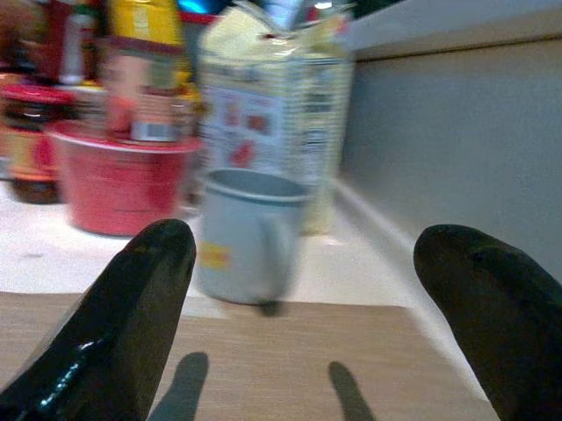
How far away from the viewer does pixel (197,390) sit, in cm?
~16.6 centimeters.
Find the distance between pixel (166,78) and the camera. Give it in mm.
~273 millimeters.
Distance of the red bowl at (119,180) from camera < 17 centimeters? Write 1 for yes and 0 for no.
0
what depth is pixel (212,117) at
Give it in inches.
~14.0 inches.
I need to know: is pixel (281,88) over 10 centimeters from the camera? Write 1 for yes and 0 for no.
1
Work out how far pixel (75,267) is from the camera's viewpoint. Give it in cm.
~25.0 centimeters.
